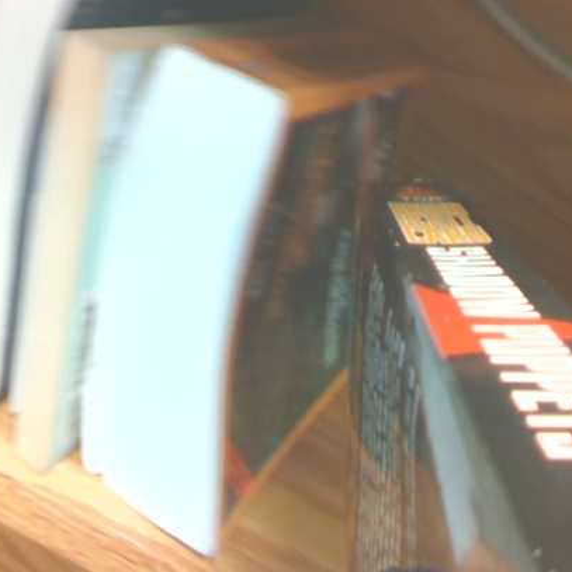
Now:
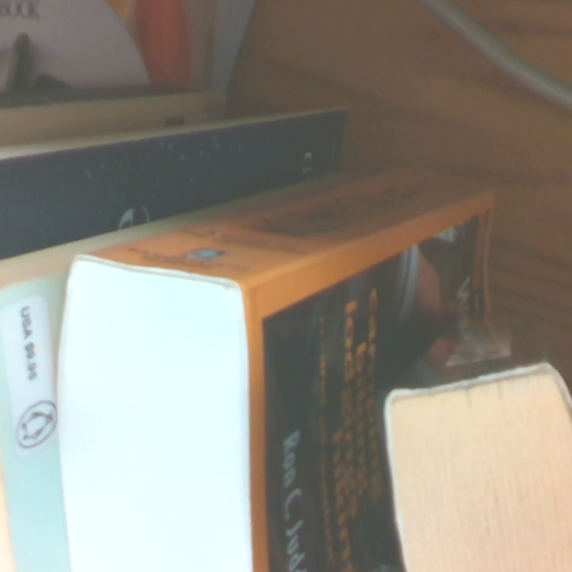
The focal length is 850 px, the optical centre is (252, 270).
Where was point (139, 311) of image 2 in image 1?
[207, 94]
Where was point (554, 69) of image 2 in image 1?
out of view
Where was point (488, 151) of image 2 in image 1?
[425, 31]
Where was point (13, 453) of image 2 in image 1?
[95, 165]
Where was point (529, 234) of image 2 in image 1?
[434, 110]
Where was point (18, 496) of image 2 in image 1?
[91, 195]
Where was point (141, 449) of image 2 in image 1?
[181, 185]
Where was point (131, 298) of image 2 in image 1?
[203, 84]
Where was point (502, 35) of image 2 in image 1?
out of view
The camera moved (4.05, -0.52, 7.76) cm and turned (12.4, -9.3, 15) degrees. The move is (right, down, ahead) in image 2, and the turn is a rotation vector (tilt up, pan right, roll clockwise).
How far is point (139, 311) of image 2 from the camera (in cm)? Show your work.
In image 1: (207, 94)
Lens distortion: small
Corrected for the turn = (207, 94) rotated by (-12.4, 9.3, -15) degrees = (324, 278)
Disparity in x = 324 - 139 = 185 px
Pixels from centre = 324 - 252 = 72 px
Depth = (focal length * move right - pixels from centre * move ahead) / disparity = (850 * 4.05 - 72 * 7.76) / 185 = (3442.5 - 558.72) / 185 = 2883.78 / 185 = 15.6 cm
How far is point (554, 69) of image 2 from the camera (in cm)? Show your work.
In image 1: out of view, so can't triangulate
Estimated depth: about 42.2 cm
